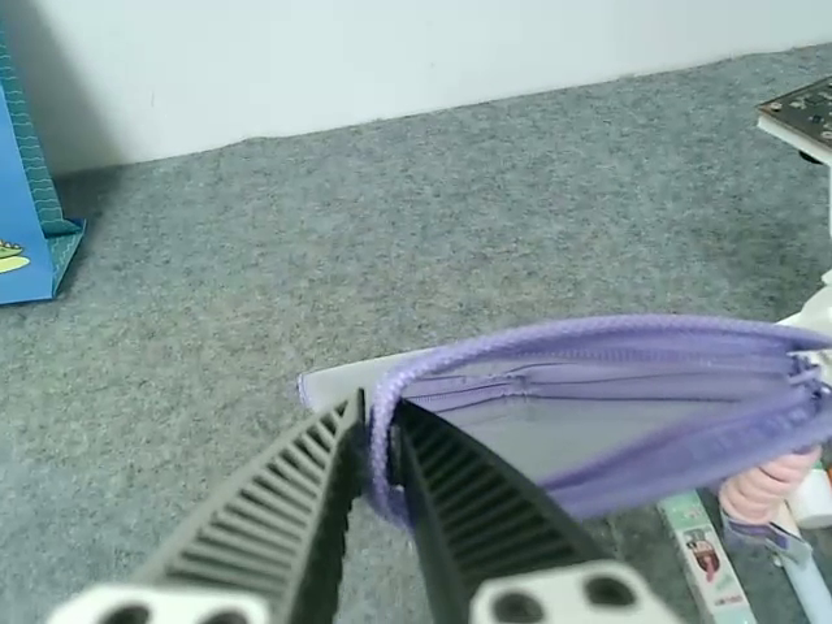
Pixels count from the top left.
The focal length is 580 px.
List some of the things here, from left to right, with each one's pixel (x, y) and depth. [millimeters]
- blue desk calendar: [38, 243]; 393 mm
- white toothpaste box: [711, 576]; 250 mm
- black circuit board: [806, 111]; 219 mm
- white tube: [806, 580]; 249 mm

